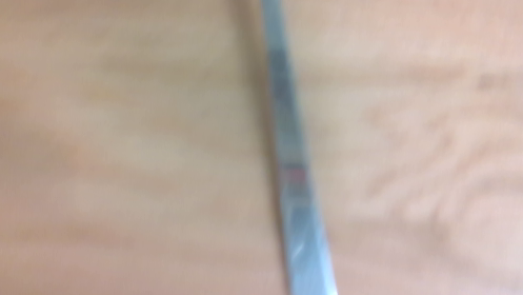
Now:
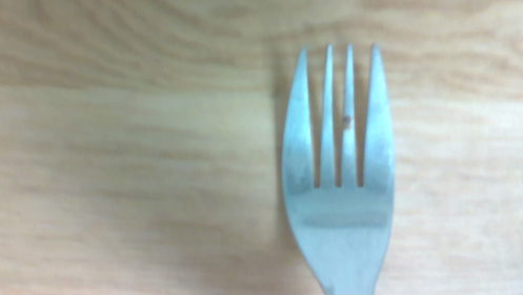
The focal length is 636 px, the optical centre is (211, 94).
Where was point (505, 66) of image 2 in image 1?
out of view
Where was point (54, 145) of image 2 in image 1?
out of view
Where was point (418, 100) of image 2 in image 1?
out of view
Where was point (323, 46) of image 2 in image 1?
out of view
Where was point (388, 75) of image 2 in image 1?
out of view
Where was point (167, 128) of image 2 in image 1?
out of view
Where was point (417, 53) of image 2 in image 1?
out of view
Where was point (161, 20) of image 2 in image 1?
out of view
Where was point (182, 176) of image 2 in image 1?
out of view
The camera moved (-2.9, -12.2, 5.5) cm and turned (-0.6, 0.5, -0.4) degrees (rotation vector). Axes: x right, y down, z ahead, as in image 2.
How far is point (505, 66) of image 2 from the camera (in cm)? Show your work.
In image 1: out of view, so can't triangulate
Depth: about 17.5 cm
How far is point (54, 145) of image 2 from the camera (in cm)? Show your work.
In image 1: out of view, so can't triangulate
Depth: about 17.6 cm
